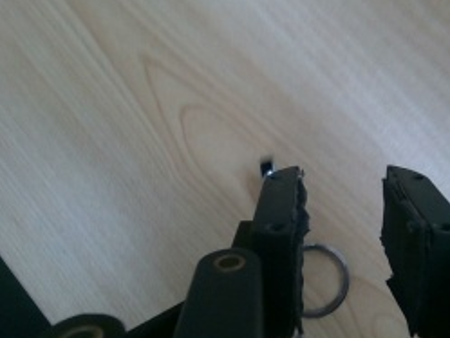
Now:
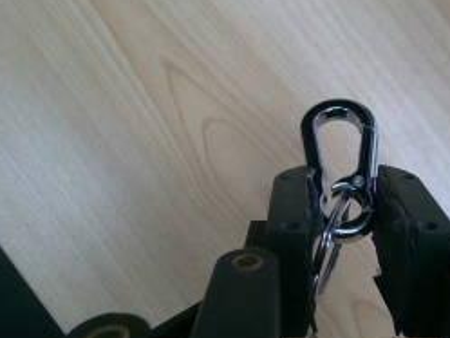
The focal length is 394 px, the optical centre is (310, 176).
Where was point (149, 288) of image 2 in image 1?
[134, 276]
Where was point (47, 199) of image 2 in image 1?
[35, 195]
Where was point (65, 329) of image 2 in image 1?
[54, 323]
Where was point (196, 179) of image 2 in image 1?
[176, 165]
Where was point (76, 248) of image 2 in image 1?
[63, 240]
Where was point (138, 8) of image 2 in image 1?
[115, 9]
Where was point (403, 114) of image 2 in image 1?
[377, 85]
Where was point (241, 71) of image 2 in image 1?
[214, 58]
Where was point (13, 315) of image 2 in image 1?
[3, 311]
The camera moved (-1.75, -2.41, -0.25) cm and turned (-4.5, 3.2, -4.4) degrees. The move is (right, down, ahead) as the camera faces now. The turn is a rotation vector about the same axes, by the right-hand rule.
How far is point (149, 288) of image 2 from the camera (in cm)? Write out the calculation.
Match in image 1: (134, 276)
Lens distortion: small
Without the rotation = (134, 276) rotated by (4.5, -3.2, 4.4) degrees = (104, 231)
Disparity in y = 231 − 288 = -57 px
Pixels from centre = 231 − 176 = 55 px
Depth = (focal length × move down − pixels from centre × move ahead) ÷ disparity = (394 × (-2.41) − 55 × (-0.25)) ÷ (-57) = (-949.54 − (-13.75)) ÷ (-57) = -935.79 ÷ (-57) = 16.4 cm
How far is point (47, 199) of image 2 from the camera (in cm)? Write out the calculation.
Match in image 1: (35, 195)
Lens distortion: small
Without the rotation = (35, 195) rotated by (4.5, -3.2, 4.4) degrees = (1, 141)
Disparity in y = 141 − 199 = -58 px
Pixels from centre = 141 − 176 = -35 px
Depth = (focal length × move down − pixels from centre × move ahead) ÷ disparity = (394 × (-2.41) − (-35) × (-0.25)) ÷ (-58) = (-949.54 − 8.75) ÷ (-58) = -958.29 ÷ (-58) = 16.5 cm
